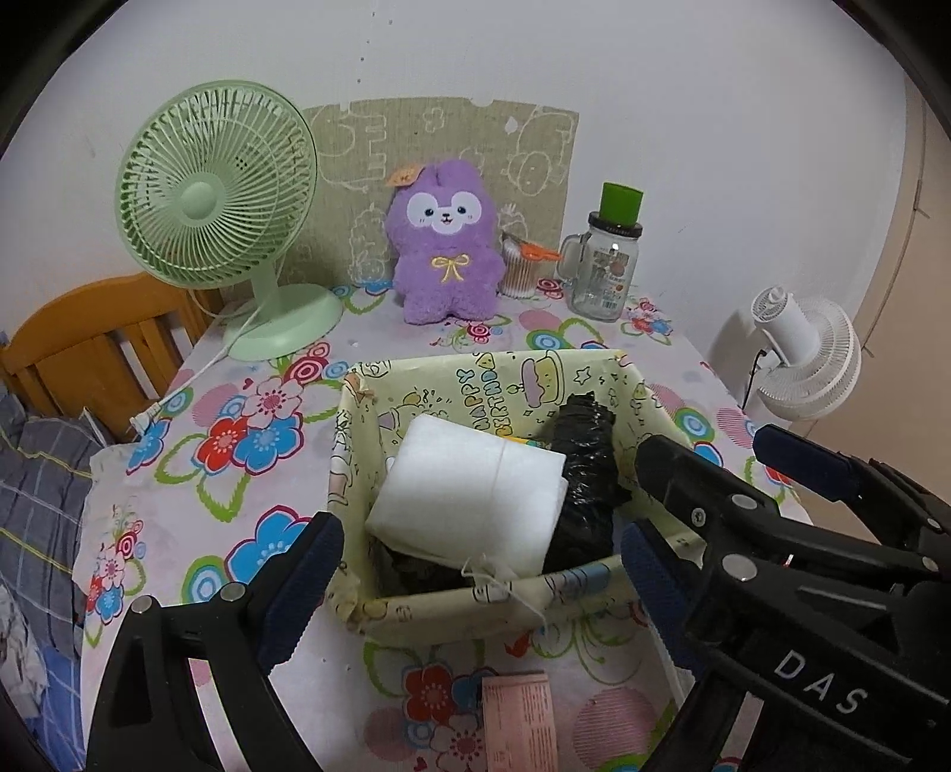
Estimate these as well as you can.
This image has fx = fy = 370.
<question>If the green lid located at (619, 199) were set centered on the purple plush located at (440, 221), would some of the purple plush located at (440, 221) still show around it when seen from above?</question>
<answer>yes</answer>
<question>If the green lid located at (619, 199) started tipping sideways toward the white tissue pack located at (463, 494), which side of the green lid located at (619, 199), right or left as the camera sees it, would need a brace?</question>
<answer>left</answer>
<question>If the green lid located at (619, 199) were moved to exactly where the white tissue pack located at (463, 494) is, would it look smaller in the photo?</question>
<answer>no</answer>
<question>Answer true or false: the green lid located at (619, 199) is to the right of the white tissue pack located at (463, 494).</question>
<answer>true</answer>
